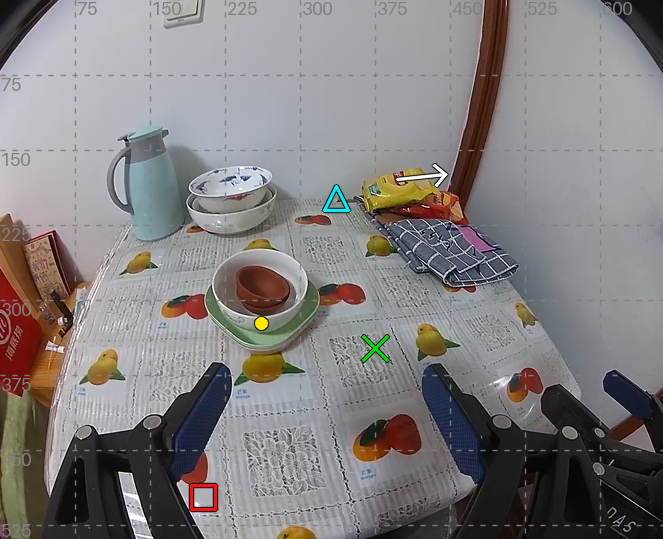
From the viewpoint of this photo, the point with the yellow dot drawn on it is 11.9 inches away.
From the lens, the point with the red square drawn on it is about 7.0 inches away.
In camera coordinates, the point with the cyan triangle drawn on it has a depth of 29.0 inches.
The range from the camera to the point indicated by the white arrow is 31.2 inches.
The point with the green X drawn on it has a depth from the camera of 14.2 inches.
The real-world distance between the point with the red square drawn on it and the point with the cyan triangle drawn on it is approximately 28.3 inches.
